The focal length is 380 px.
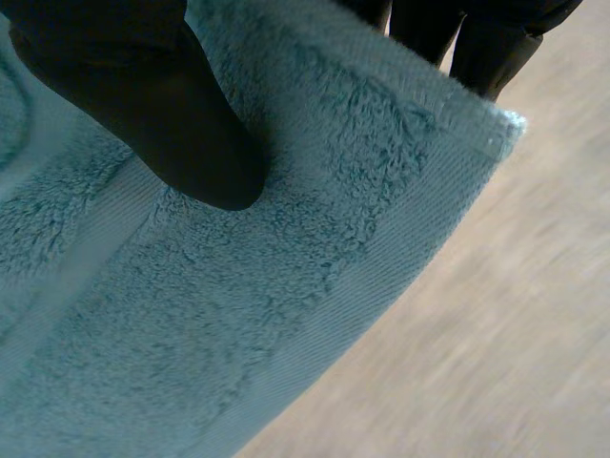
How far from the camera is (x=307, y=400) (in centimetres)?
59.0

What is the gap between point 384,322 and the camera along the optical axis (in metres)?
0.596

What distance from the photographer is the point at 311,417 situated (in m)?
0.586

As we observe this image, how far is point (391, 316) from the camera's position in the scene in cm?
59.7

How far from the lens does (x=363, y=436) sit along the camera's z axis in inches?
23.41

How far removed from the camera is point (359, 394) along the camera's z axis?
592 millimetres

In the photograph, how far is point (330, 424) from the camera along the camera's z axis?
58.9 centimetres

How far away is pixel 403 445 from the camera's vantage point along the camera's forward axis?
60.1 centimetres
